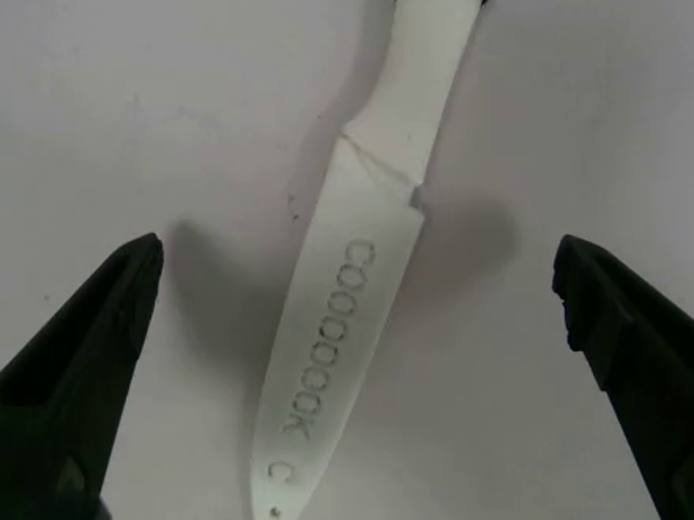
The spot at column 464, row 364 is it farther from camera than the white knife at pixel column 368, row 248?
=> Yes.
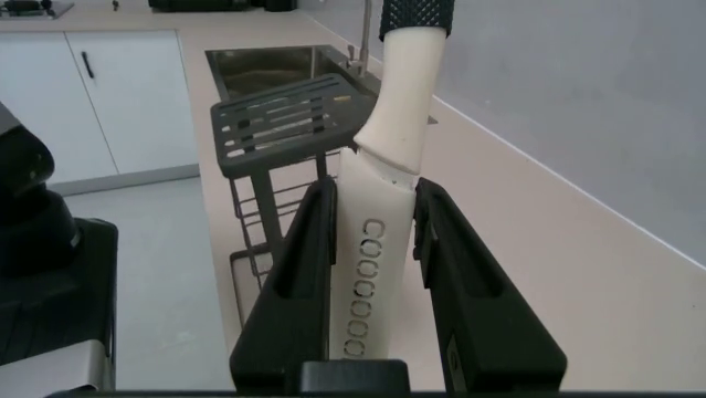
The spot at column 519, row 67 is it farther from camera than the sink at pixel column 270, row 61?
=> No.
